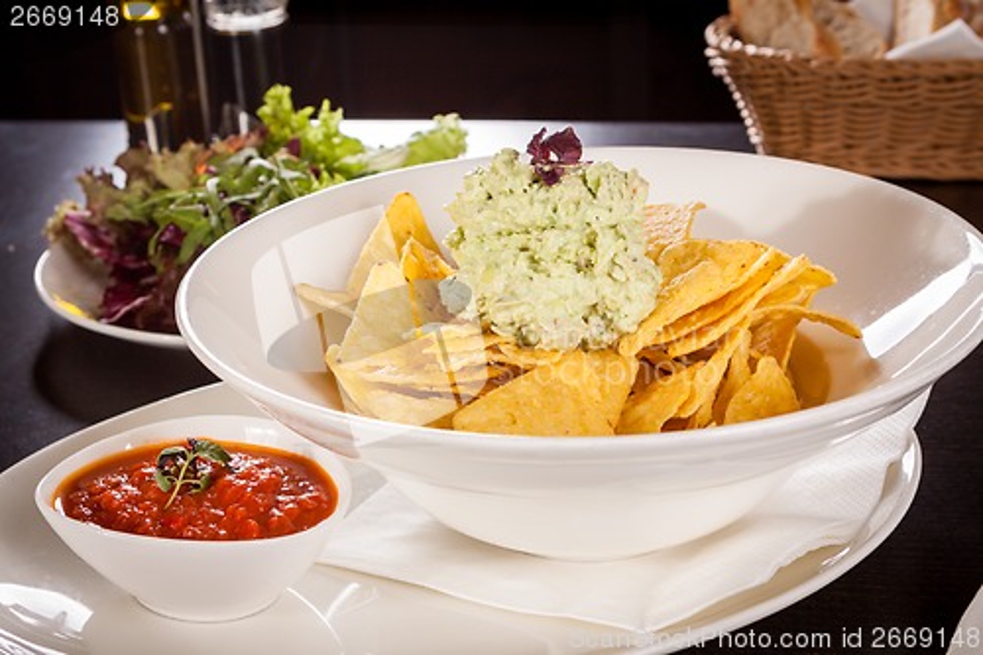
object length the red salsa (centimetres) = 9
